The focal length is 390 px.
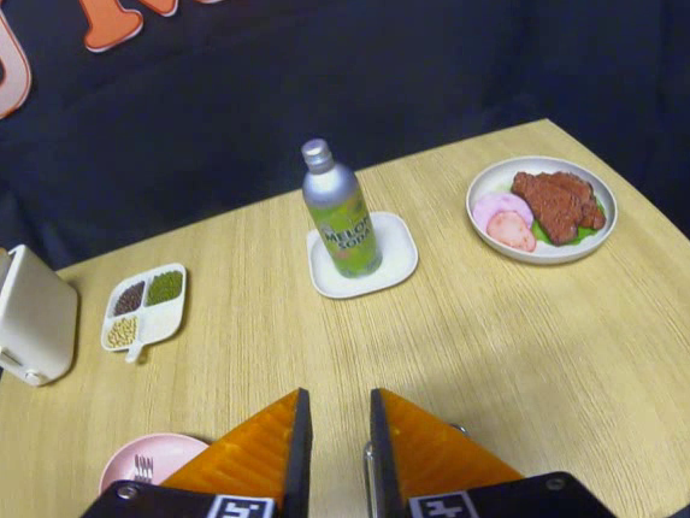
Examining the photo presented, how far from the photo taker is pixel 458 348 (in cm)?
39.5

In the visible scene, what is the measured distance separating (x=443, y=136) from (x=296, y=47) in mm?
339

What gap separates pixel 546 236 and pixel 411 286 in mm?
193

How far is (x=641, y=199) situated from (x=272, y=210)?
0.609 m

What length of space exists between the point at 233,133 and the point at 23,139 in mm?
482

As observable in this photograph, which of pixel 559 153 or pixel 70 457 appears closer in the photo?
pixel 70 457

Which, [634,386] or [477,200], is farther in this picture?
[477,200]

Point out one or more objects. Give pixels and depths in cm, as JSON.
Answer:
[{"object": "pink plate", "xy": [153, 460], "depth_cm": 36.1}, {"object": "pale wood-grain worktop", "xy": [519, 363], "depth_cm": 36.1}, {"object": "square saucer", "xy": [394, 257], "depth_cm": 51.2}, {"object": "green bottle", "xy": [338, 213], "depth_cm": 42.0}, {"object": "white toaster", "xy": [24, 318], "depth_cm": 43.8}]

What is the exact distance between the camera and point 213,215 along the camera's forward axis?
806mm

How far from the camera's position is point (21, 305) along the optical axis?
1.444 ft

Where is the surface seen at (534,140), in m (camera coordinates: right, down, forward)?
(0.343, -0.240, 0.624)

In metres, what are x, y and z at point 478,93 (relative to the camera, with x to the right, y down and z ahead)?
(0.252, -0.350, 0.647)

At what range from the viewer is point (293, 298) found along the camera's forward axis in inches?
20.33

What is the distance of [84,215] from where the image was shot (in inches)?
30.23

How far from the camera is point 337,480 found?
32.5 cm

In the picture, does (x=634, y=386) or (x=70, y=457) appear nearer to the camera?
(x=634, y=386)

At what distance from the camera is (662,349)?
0.999 ft

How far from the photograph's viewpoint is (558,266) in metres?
0.428
